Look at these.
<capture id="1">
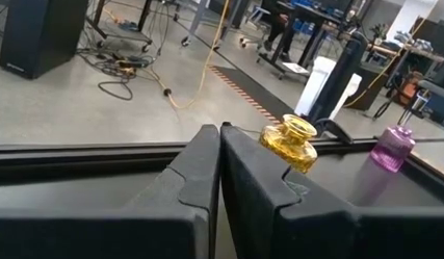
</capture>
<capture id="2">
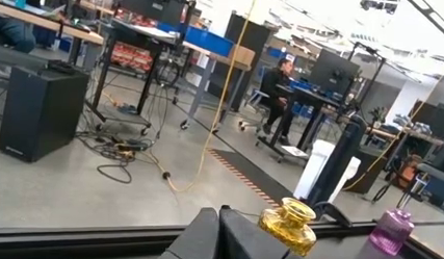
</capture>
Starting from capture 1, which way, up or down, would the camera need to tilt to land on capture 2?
Up
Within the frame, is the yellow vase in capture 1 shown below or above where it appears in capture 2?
Above
